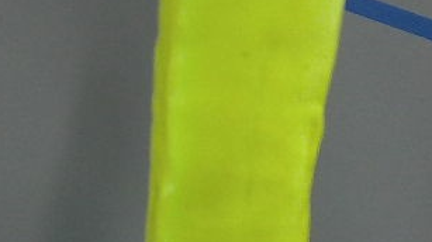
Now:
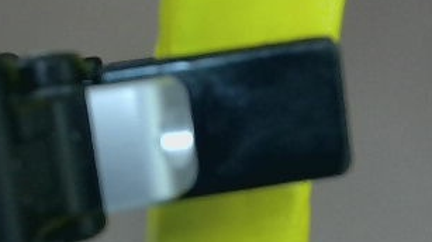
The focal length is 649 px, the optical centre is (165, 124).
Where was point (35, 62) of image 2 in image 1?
out of view
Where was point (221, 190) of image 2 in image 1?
moved
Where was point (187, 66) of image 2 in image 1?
moved
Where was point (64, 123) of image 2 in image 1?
out of view
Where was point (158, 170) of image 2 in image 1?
out of view
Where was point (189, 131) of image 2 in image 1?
out of view
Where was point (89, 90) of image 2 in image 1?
out of view
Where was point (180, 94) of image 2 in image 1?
out of view
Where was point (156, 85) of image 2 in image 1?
out of view
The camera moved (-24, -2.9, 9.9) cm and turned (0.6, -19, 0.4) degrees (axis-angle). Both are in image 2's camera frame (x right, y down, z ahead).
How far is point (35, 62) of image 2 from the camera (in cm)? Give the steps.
Same point in image 1: out of view, so can't triangulate
Depth: about 10.1 cm
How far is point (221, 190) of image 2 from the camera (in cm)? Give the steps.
Same point in image 1: it moved, so can't triangulate
Depth: about 10.9 cm
